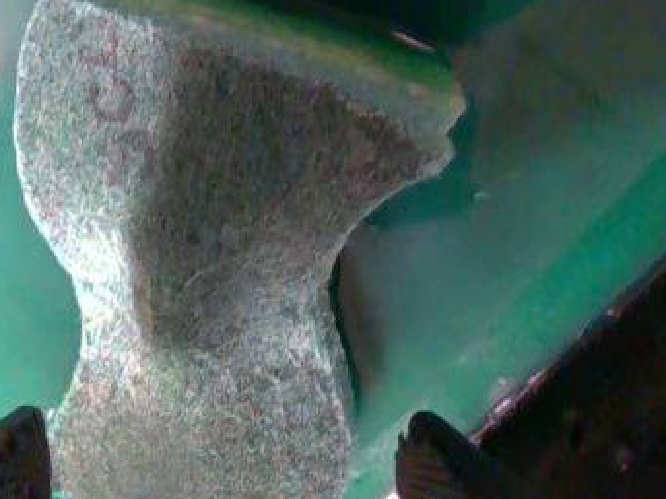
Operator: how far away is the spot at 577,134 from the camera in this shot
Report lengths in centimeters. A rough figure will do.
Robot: About 12 centimeters.
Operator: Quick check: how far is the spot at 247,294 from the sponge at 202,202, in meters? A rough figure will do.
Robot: About 0.02 meters.
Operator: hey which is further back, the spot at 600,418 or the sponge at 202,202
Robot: The spot at 600,418.
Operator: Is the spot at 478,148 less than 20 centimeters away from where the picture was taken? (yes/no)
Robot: Yes.
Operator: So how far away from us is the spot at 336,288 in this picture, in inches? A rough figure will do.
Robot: About 5 inches.
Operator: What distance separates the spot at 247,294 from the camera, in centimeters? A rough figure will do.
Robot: About 11 centimeters.
